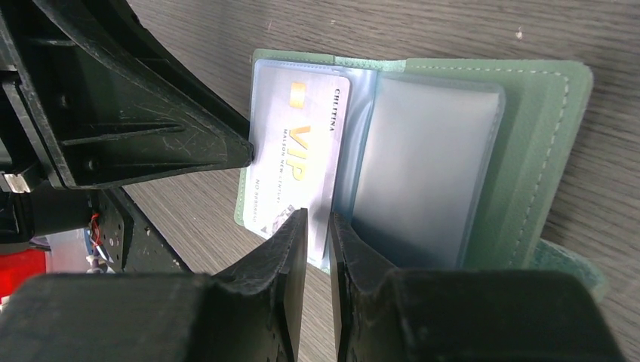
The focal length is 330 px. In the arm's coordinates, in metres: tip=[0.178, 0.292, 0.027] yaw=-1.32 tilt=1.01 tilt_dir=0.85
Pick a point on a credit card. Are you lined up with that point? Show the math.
Credit card: pixel (300, 98)
Spot straight below the gripper: (324, 217)
Error right in the picture: about -0.011 m
Error up in the picture: about 0.055 m
Picture right, in the arm's axes = (cos(yaw), sin(yaw)) = (cos(-1.32), sin(-1.32)) = (0.248, -0.969)
Picture up, in the arm's axes = (-sin(yaw), cos(yaw)) = (0.969, 0.248)
Move = error right * picture right + error up * picture up = -0.011 * (0.248, -0.969) + 0.055 * (0.969, 0.248) = (0.051, 0.024) m
Target = tip + move = (0.178, 0.292) + (0.051, 0.024) = (0.229, 0.316) m
Distance to move = sqrt(0.051^2 + 0.024^2) = 0.056 m
Lined up (within 0.02 m)? 0.056 >= 0.02, so no
